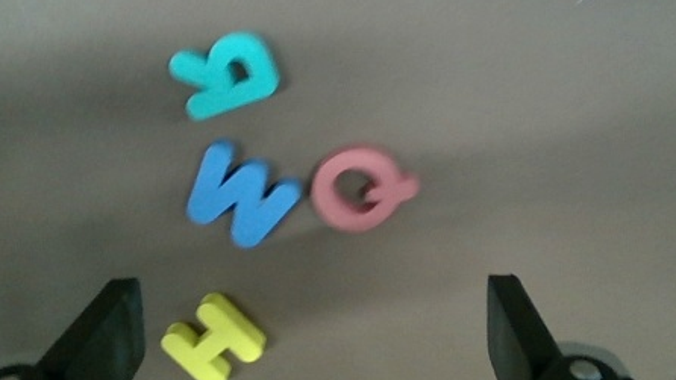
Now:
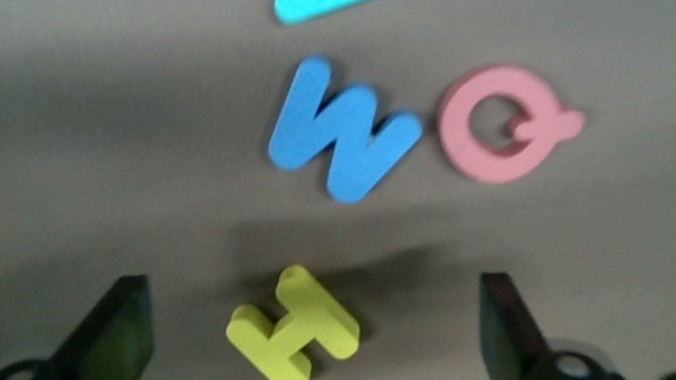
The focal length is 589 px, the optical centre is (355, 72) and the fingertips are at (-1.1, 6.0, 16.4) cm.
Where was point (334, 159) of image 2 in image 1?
[235, 216]
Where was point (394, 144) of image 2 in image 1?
[279, 204]
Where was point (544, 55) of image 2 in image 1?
[388, 139]
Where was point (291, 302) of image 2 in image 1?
[210, 320]
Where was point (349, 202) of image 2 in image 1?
[248, 246]
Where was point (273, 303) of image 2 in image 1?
[197, 321]
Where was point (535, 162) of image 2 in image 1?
[384, 217]
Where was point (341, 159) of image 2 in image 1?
[241, 216]
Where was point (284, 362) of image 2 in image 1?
[206, 365]
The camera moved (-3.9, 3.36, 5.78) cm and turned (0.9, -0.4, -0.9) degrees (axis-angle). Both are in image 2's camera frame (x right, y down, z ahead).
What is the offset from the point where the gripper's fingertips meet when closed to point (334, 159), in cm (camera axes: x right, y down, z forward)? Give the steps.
In image 1: (235, 216)
Lens distortion: small
Without the rotation = (235, 216) rotated by (-0.9, 0.4, 0.9) degrees = (236, 224)
Disparity in x = 236 − 334 = -98 px
Pixels from centre = 236 − 355 = -119 px
Depth = (focal length × move right − pixels from centre × move ahead) / disparity = (589 × (-3.9) − (-119) × 5.78) / (-98) = (-2297.1 − (-687.82)) / (-98) = -1609.28 / (-98) = 16.4 cm
Right of the camera = (x − centre x) × depth / focal length = (334 − 355) × 16.4 / 589 = -0.6 cm
Down from the camera = (y − centre y) × depth / focal length = (159 − 72) × 16.4 / 589 = 2.4 cm
From the fingertips = (right, down, depth) − fingertips = (-0.6, 2.4, 16.4) − (-1.1, 6.0, 16.4) = (0.5, -3.6, 0.0) cm
If I closed now, would that point be between the fingertips? no
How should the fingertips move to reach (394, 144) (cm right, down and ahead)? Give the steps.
In image 1: (279, 204)
Lens distortion: small
Without the rotation = (279, 204) rotated by (-0.9, 0.4, 0.9) degrees = (281, 212)
Disparity in x = 281 − 394 = -113 px
Pixels from centre = 281 − 355 = -74 px
Depth = (focal length × move right − pixels from centre × move ahead) / disparity = (589 × (-3.9) − (-74) × 5.78) / (-113) = (-2297.1 − (-427.72)) / (-113) = -1869.38 / (-113) = 16.5 cm
Right of the camera = (x − centre x) × depth / focal length = (394 − 355) × 16.5 / 589 = 1.1 cm
Down from the camera = (y − centre y) × depth / focal length = (144 − 72) × 16.5 / 589 = 2.0 cm
From the fingertips = (right, down, depth) − fingertips = (1.1, 2.0, 16.5) − (-1.1, 6.0, 16.4) = (2.2, -4.0, 0.1) cm
If I closed now, would that point be between the fingertips? no
